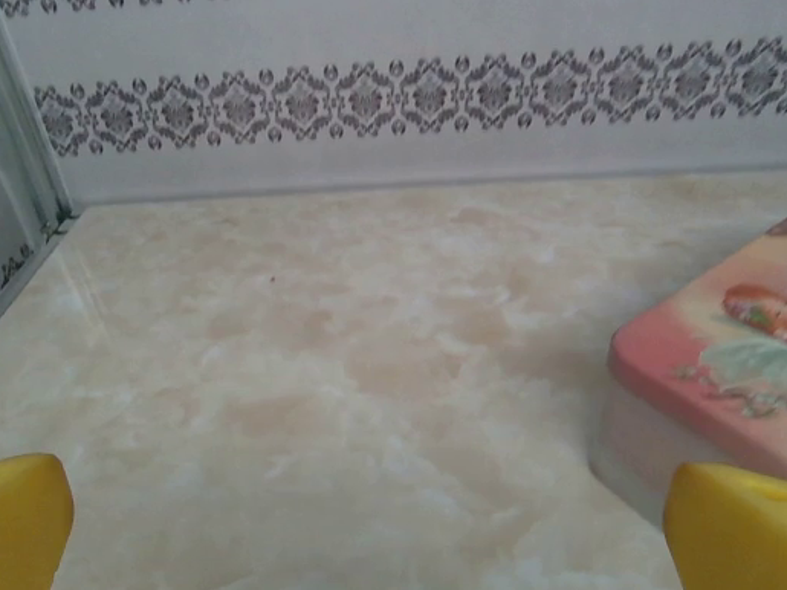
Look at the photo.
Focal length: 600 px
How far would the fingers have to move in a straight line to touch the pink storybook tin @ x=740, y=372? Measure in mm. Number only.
206
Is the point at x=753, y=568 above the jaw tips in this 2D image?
no
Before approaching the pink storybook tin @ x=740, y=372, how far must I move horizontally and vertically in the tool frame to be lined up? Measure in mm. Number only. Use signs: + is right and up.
(148, -68)
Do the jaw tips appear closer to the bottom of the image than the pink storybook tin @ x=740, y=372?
yes
